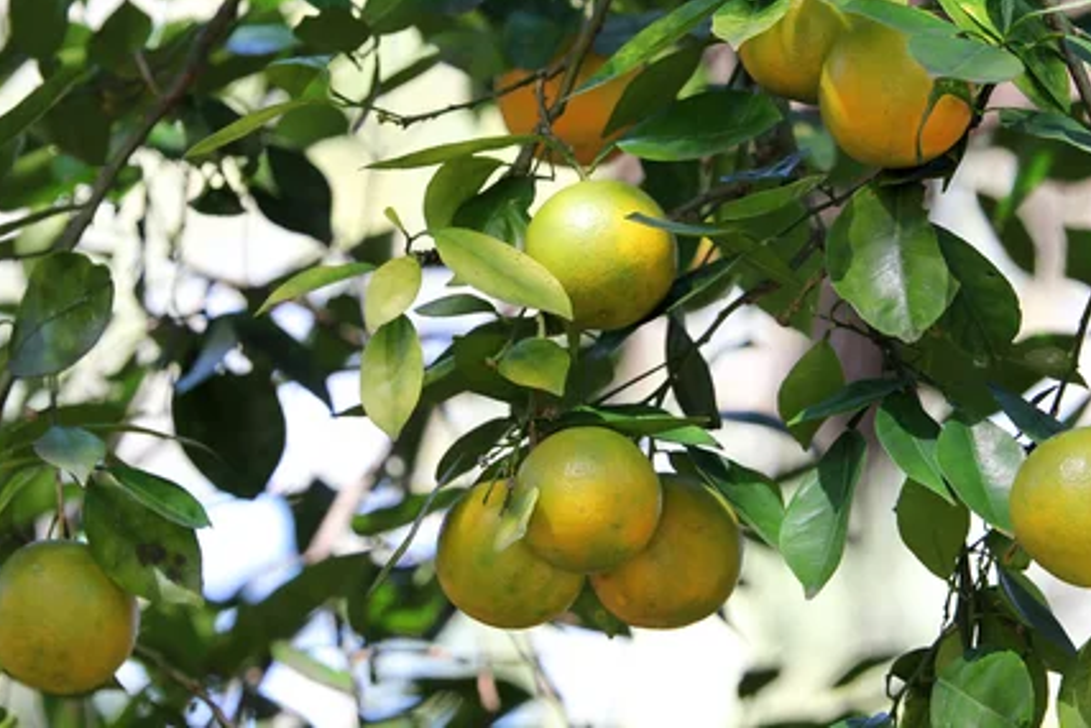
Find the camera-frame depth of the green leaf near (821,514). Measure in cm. About 135.5 cm
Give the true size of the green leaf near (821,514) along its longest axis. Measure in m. About 0.081 m
